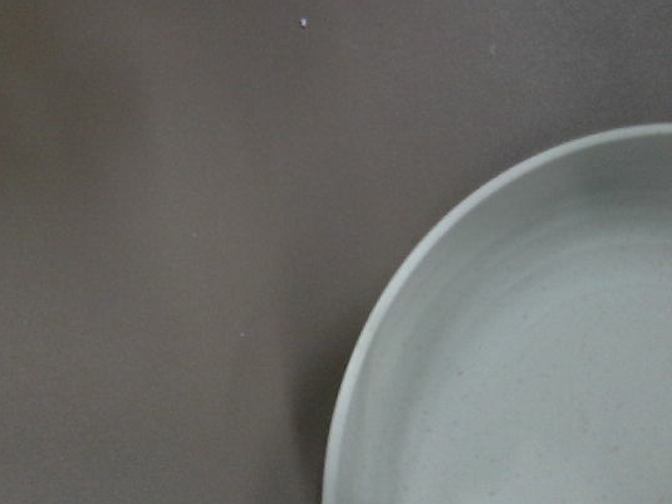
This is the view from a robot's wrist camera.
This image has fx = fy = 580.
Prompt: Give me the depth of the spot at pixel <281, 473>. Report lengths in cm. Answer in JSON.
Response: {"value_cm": 17}

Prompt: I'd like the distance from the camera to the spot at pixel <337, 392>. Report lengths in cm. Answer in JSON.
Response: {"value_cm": 17}

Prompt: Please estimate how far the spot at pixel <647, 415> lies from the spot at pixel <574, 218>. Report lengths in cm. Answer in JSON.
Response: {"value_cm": 6}

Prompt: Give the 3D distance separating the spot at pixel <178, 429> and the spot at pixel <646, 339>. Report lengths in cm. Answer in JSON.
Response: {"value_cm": 14}

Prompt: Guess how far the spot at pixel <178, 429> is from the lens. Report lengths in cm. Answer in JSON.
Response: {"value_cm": 16}

